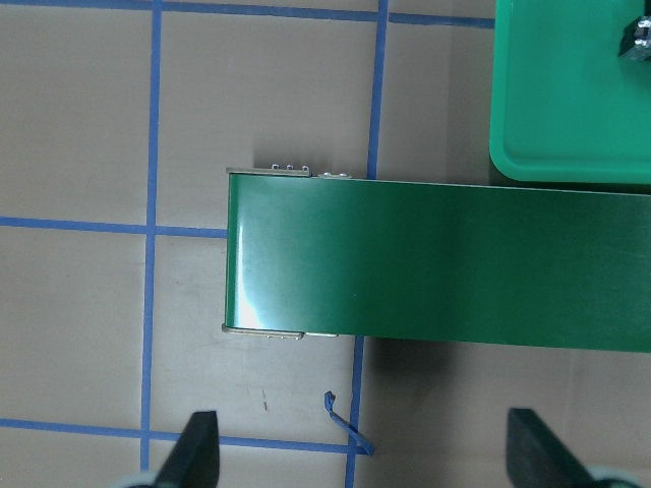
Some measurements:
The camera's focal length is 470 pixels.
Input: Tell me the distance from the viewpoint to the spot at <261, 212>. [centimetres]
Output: 44.5 centimetres
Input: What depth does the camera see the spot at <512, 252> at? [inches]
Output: 17.4 inches
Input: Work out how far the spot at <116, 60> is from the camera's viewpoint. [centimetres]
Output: 50.7 centimetres
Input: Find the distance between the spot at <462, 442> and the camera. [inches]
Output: 21.1 inches
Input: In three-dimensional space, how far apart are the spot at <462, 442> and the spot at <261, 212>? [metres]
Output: 0.347 metres
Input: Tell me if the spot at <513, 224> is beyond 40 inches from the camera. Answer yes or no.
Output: no
